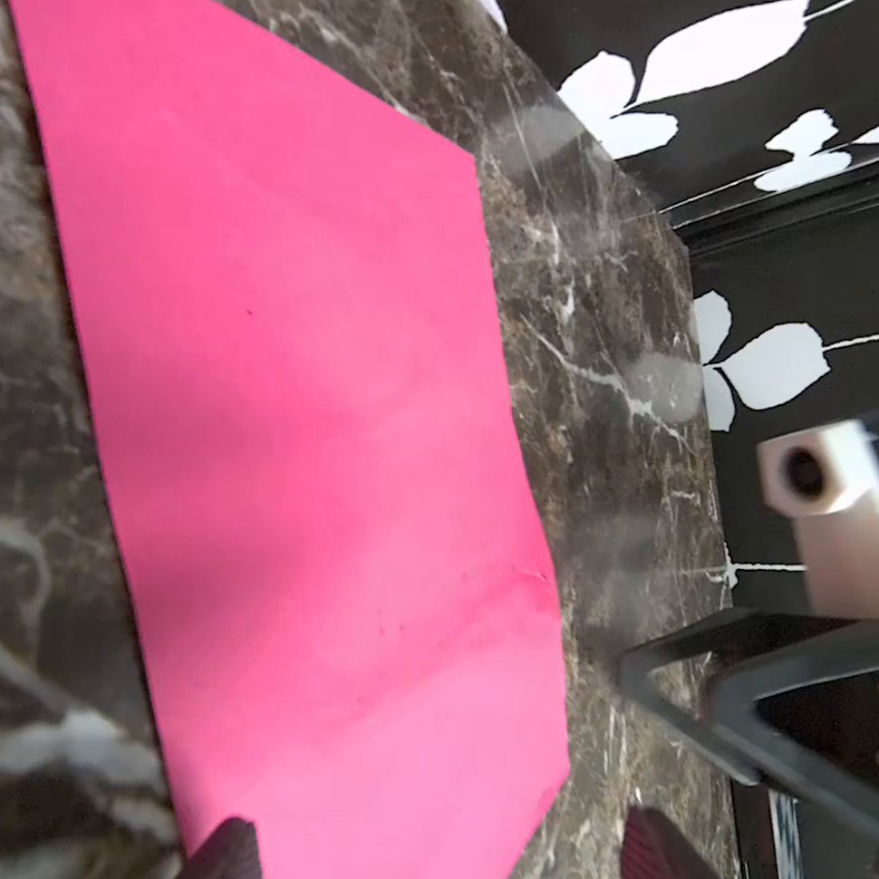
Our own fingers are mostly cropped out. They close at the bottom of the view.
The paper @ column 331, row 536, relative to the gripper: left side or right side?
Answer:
The paper @ column 331, row 536? left.
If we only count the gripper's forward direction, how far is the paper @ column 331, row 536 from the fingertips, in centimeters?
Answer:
5.3 centimeters along the approach axis.
